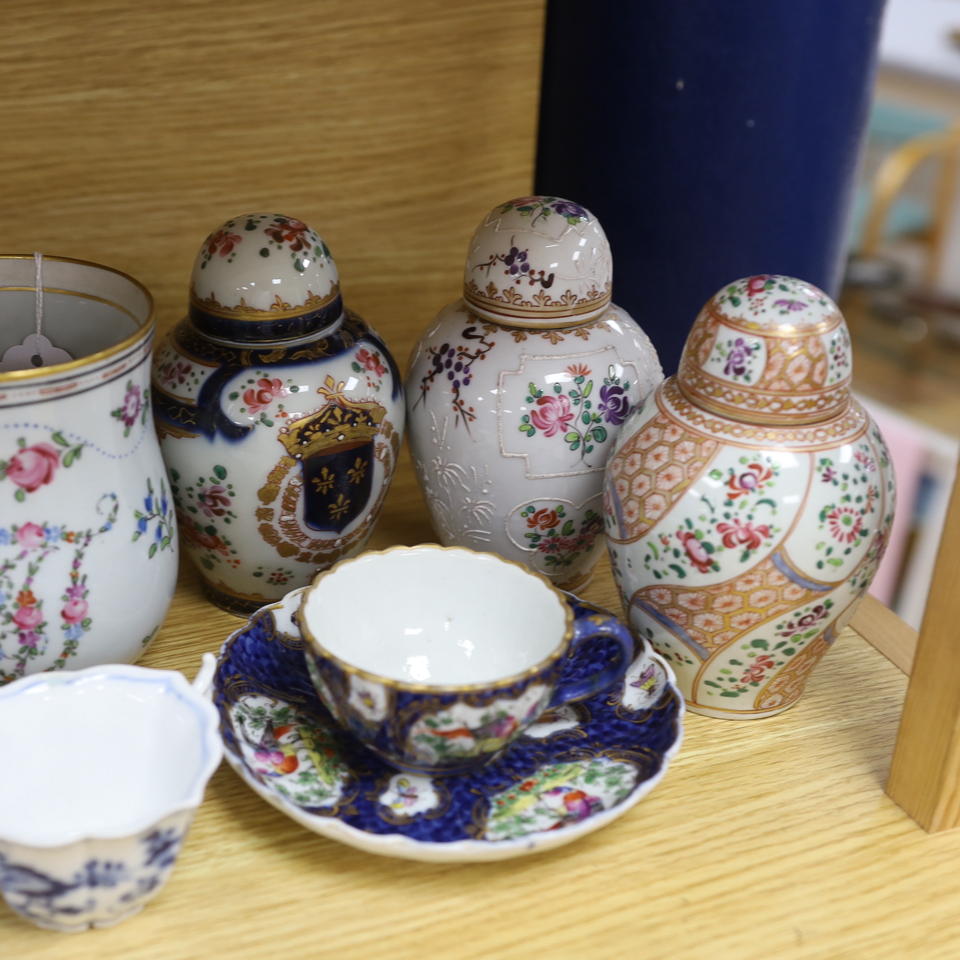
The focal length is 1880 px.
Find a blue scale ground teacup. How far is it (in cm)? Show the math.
Pixel: (449, 654)
Edges: (308, 645), (628, 662)
Size in pixels = √((628 - 308)² + (662 - 645)²) = 320 px
Actual size ≈ 9.9 cm
Distance = focal length · actual size / size in pixels = 1880 · 9.9 / 320 = 58.2 cm
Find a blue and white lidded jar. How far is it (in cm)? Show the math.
Pixel: (272, 415)
Edges: (269, 213), (275, 599)
Size in pixels = √((275 - 269)² + (599 - 213)²) = 386 px
Actual size ≈ 12.4 cm
Distance = focal length · actual size / size in pixels = 1880 · 12.4 / 386 = 60.4 cm
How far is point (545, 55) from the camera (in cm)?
76.2
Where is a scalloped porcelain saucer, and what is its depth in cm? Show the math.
Pixel: (441, 809)
Edges: (220, 731), (657, 779)
Size in pixels = √((657 - 220)² + (779 - 731)²) = 440 px
Actual size ≈ 13.1 cm
Distance = focal length · actual size / size in pixels = 1880 · 13.1 / 440 = 56.0 cm
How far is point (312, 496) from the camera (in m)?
0.613
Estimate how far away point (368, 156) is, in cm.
77.1
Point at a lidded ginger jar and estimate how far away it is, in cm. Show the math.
Pixel: (752, 501)
Edges: (726, 717), (778, 277)
Size in pixels = √((778 - 726)² + (717 - 277)²) = 443 px
Actual size ≈ 13.3 cm
Distance = focal length · actual size / size in pixels = 1880 · 13.3 / 443 = 56.4 cm
